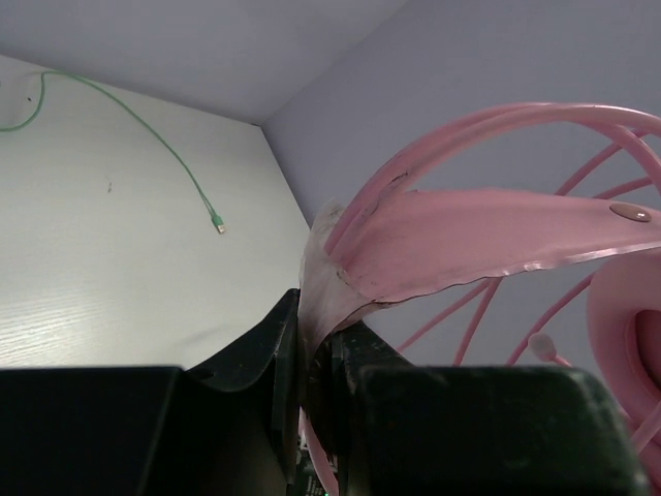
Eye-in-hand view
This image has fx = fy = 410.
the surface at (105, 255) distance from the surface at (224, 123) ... 45.1 centimeters
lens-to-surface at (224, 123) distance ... 84.0 centimeters
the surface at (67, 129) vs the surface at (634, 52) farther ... The surface at (634, 52)
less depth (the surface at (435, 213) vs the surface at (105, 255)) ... The surface at (435, 213)
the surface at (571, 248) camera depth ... 10.9 centimeters
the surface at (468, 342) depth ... 78.5 centimeters
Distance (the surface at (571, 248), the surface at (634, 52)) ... 72.7 centimeters
